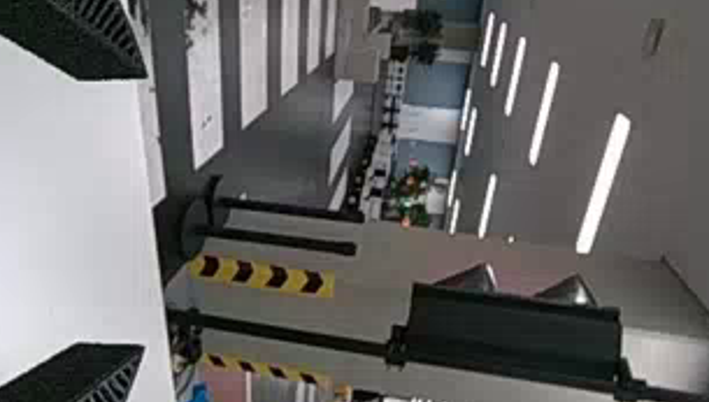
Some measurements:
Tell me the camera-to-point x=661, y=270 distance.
Around 3.01 metres.
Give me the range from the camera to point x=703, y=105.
2.96 metres, roughly.
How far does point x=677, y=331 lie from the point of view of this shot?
Approximately 2.47 metres.
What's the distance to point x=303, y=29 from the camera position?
Depth: 4.59 metres.
